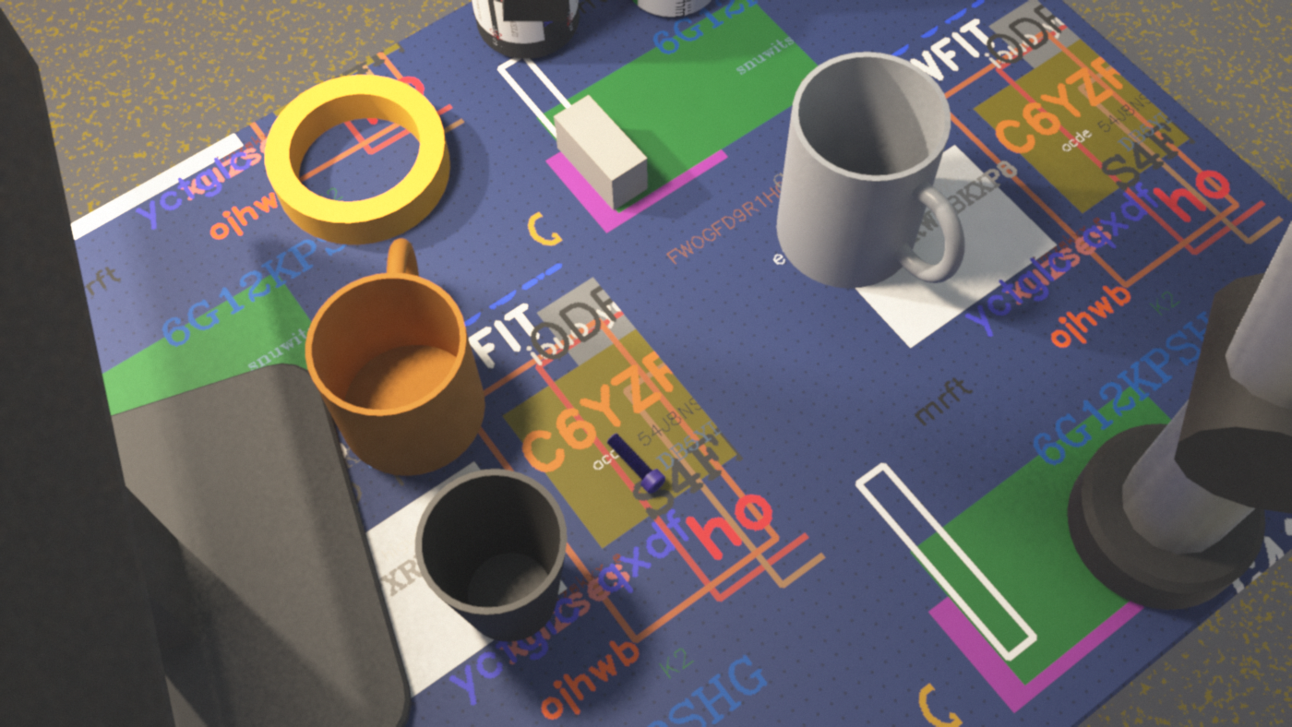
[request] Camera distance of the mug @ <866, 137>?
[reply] Approximately 0.767 m
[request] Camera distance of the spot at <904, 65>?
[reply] Approximately 0.703 m
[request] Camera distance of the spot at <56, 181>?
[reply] Approximately 0.647 m
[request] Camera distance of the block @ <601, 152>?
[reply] Approximately 0.773 m
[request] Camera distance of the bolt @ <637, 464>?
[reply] Approximately 0.711 m
